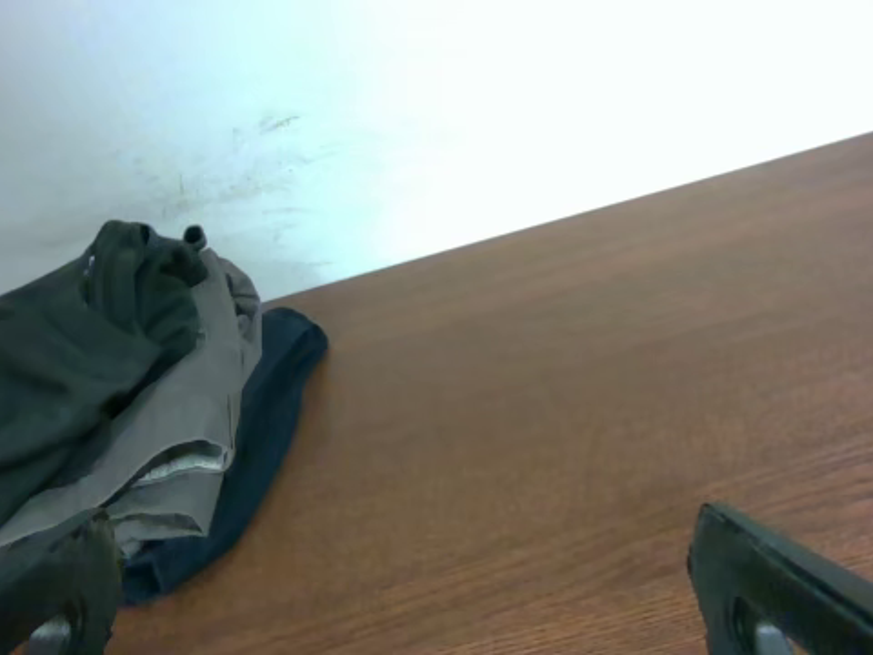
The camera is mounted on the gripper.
What advance is still needed to bring the fingertips level with the dark garment at (171, 561)? -> 5.9 inches
How distant is the grey garment at (182, 412) from the gripper fingertips? -> 9.9 inches
Should the end effector go left or right so it's aligned with the dark garment at (171, 561)? -> Left
